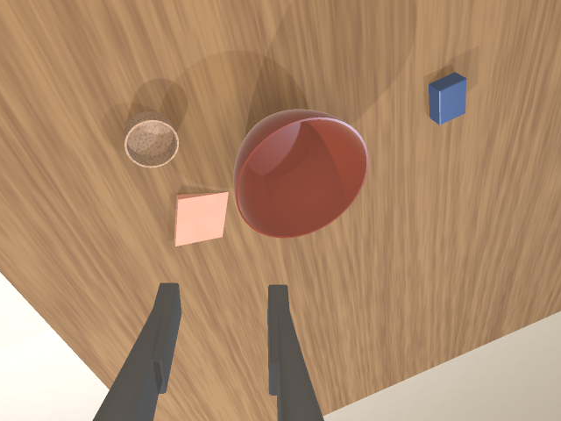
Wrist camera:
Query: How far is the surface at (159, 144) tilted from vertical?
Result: 90 deg
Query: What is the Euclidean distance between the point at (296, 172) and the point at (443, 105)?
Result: 171 millimetres
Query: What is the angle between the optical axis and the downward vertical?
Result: 43 deg
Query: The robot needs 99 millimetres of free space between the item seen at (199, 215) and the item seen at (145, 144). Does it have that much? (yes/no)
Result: no
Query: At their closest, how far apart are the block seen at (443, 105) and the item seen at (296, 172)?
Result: 118 millimetres
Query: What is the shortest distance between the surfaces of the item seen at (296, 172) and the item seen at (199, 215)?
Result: 30 millimetres
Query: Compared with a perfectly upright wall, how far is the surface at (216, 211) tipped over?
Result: 81 deg
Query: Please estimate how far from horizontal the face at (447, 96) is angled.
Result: 0 deg
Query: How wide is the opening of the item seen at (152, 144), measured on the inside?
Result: 44 millimetres
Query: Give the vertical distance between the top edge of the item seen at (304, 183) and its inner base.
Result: 69 millimetres
